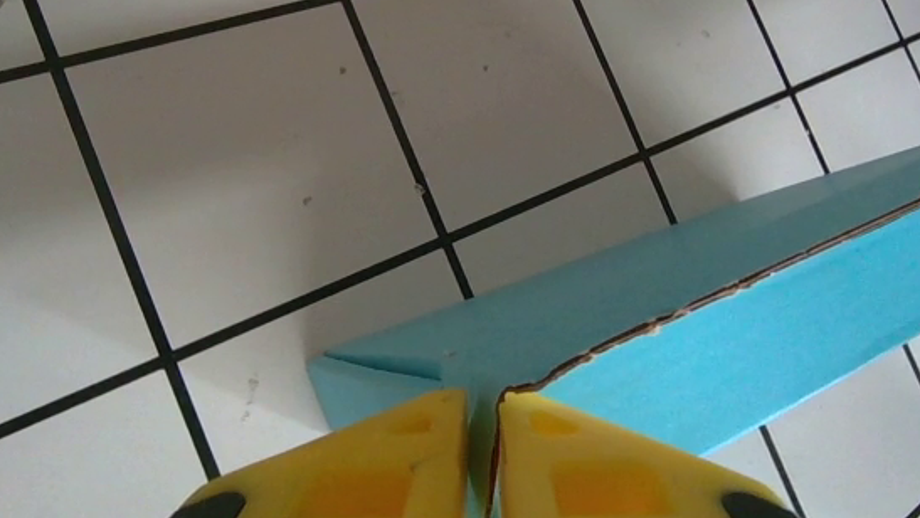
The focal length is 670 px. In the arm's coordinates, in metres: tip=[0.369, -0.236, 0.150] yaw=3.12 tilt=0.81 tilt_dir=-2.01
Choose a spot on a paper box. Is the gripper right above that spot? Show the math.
Paper box: pixel (779, 310)
Spot straight below the gripper: (323, 387)
Offset right in the picture: about 0.064 m
Offset up in the picture: about 0.017 m
Picture right, in the arm's axes = (cos(yaw), sin(yaw)) = (cos(3.12), sin(3.12)) = (-1.000, 0.022)
Picture up, in the arm's axes = (-sin(yaw), cos(yaw)) = (-0.022, -1.000)
Move = offset right * picture right + offset up * picture up = 0.064 * (-1.000, 0.022) + 0.017 * (-0.022, -1.000) = (-0.064, -0.016) m
Target = tip + move = (0.369, -0.236) + (-0.064, -0.016) = (0.305, -0.252) m
Length of the move = sqrt((-0.064)^2 + (-0.016)^2) = 0.066 m
Lined up (within 0.02 m)? 0.066 >= 0.02, so no
